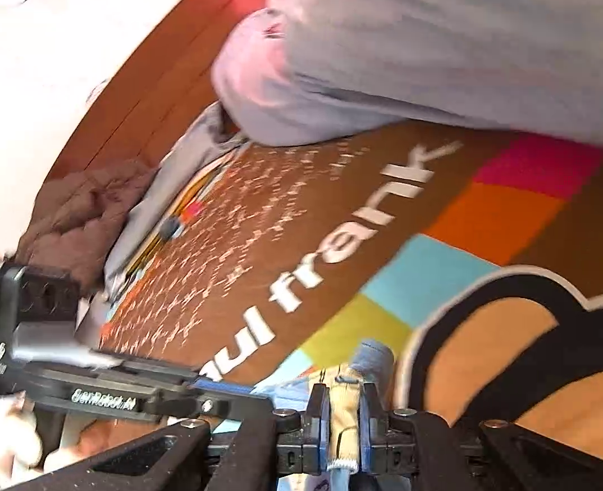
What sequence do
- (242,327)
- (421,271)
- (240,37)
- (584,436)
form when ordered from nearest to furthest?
(584,436), (421,271), (242,327), (240,37)

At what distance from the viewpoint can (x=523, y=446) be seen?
7.3 centimetres

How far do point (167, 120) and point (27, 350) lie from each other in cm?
153.9

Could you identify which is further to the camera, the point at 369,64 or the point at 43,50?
the point at 43,50

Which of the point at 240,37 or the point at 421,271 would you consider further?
the point at 240,37

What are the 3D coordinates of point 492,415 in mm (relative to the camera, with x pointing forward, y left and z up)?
(175, -91, -81)

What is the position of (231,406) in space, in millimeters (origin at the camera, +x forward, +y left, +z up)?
(226, 42, -90)

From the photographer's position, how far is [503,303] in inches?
8.35

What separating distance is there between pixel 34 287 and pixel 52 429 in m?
0.093

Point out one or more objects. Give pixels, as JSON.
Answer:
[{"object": "pants", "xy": [340, 417]}]

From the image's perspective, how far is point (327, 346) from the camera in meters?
0.312

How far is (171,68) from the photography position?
60.67 inches

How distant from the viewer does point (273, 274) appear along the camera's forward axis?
0.468 m

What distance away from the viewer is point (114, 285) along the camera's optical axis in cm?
137.1

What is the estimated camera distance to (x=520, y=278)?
21.3 centimetres

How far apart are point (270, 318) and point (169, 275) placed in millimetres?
583

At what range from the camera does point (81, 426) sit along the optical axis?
0.236 meters

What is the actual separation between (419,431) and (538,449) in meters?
0.027
